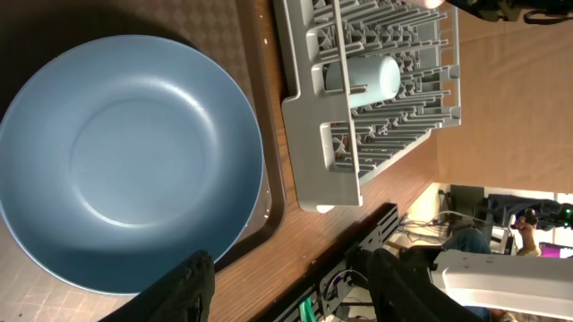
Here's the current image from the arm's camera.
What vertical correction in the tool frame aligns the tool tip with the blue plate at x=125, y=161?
Down 0.039m
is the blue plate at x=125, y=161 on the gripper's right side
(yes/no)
No
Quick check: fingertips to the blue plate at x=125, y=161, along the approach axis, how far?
0.156m
